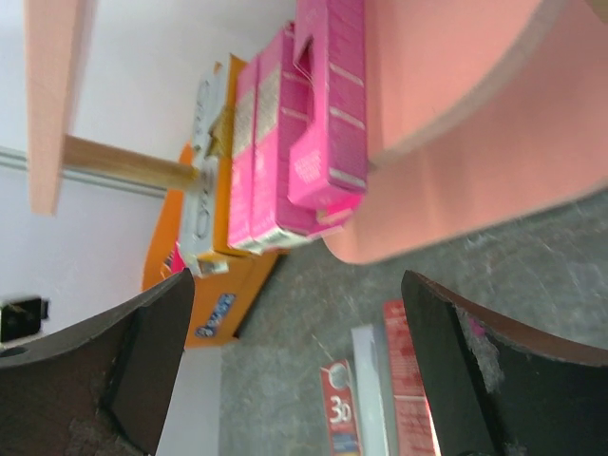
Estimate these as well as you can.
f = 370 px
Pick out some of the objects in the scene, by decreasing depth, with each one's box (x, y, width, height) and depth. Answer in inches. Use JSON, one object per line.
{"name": "orange box", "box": [142, 145, 138, 203], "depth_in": 25.5}
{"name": "red box", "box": [320, 360, 43, 96], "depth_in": 17.3}
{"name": "black plastic part", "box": [0, 297, 43, 46], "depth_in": 14.3}
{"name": "red box", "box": [384, 301, 56, 155], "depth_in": 13.1}
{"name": "orange box", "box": [180, 54, 71, 216], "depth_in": 12.6}
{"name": "pink box", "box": [228, 56, 31, 194], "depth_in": 11.0}
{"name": "pink box", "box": [252, 23, 64, 226], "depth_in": 10.2}
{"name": "pink box", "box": [289, 0, 79, 209], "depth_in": 7.8}

